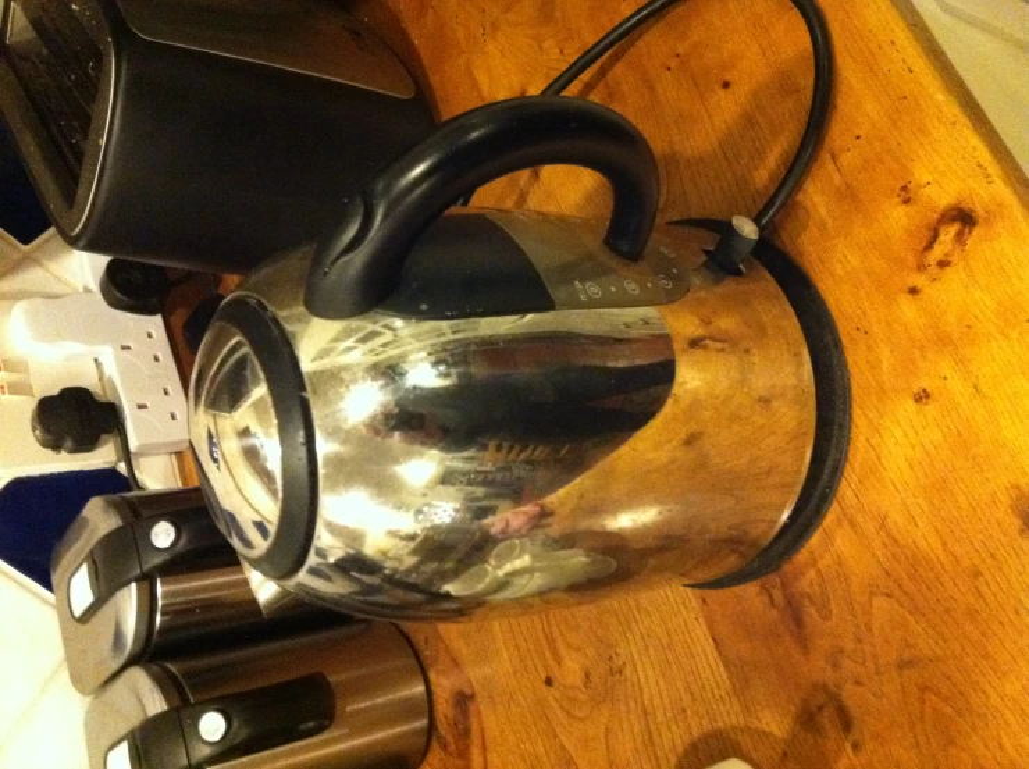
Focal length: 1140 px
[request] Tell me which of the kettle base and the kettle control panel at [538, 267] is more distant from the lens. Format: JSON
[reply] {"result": "kettle base"}
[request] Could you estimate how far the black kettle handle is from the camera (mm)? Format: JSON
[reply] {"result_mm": 380}
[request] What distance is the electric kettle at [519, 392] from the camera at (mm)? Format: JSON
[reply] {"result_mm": 410}
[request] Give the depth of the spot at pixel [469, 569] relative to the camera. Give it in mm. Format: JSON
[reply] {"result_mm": 436}
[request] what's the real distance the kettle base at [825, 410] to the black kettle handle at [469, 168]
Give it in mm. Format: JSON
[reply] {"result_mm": 212}
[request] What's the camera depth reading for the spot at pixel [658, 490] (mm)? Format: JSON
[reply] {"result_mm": 455}
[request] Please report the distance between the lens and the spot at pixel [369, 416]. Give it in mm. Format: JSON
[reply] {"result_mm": 401}
